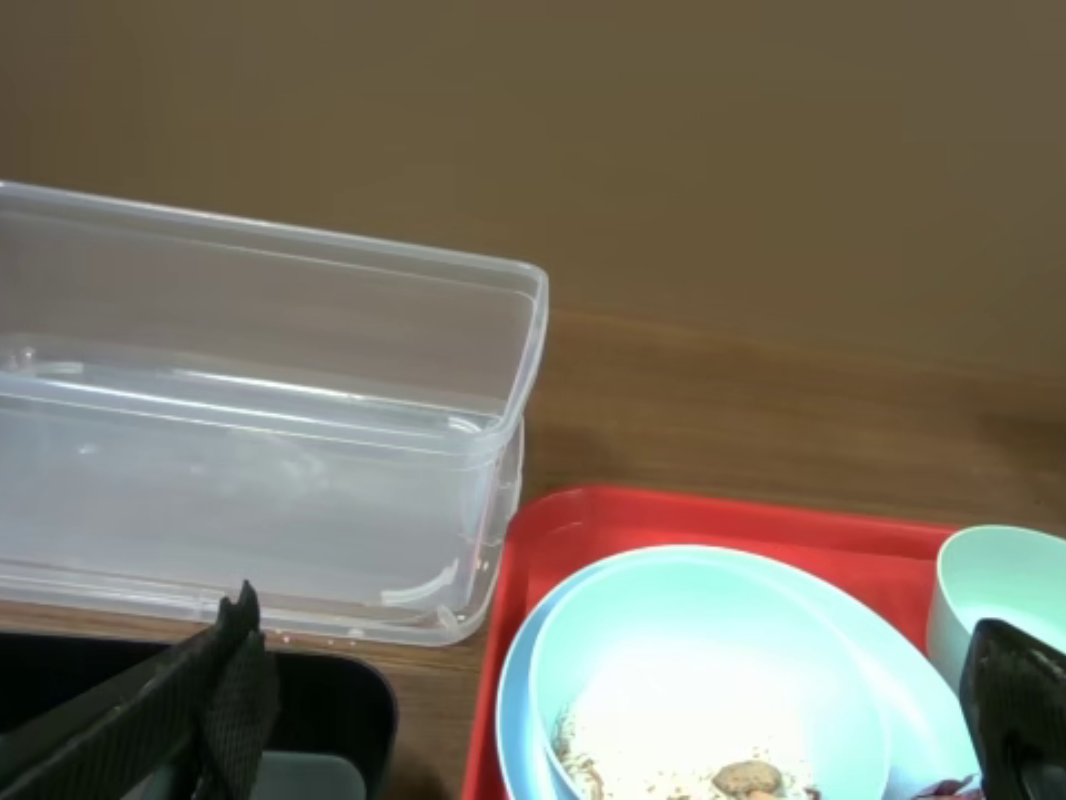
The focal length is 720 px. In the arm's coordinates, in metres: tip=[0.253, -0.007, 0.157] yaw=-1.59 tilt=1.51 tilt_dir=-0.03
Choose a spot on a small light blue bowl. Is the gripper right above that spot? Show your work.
Small light blue bowl: at (669, 625)
Spot straight below the gripper: below the image
Gap right in the image ≈ 0.047 m
Gap up in the image ≈ 0.148 m
Image right, in the arm's axes = (cos(yaw), sin(yaw)) = (cos(-1.59), sin(-1.59)) = (-0.019, -1.000)
Image up, in the arm's axes = (-sin(yaw), cos(yaw)) = (1.000, -0.019)
Move = gap right · image right + gap up · image up = 0.047 · (-0.019, -1.000) + 0.148 · (1.000, -0.019) = (0.147, -0.050) m
Target = tip + move = (0.253, -0.007) + (0.147, -0.050) = (0.400, -0.057) m
Distance to move = √(0.147² + (-0.050)²) = 0.155 m
Lined up (within 0.02 m)? 0.155 ≥ 0.02, so no
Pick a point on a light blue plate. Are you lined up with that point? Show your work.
Light blue plate: at (931, 745)
Spot straight below the gripper: below the image
Gap right in the image ≈ 0.153 m
Gap up in the image ≈ 0.112 m
Image right, in the arm's axes = (cos(yaw), sin(yaw)) = (cos(-1.59), sin(-1.59)) = (-0.019, -1.000)
Image up, in the arm's axes = (-sin(yaw), cos(yaw)) = (1.000, -0.019)
Move = gap right · image right + gap up · image up = 0.153 · (-0.019, -1.000) + 0.112 · (1.000, -0.019) = (0.109, -0.155) m
Target = tip + move = (0.253, -0.007) + (0.109, -0.155) = (0.362, -0.162) m
Distance to move = √(0.109² + (-0.155)²) = 0.189 m
Lined up (within 0.02 m)? 0.189 ≥ 0.02, so no
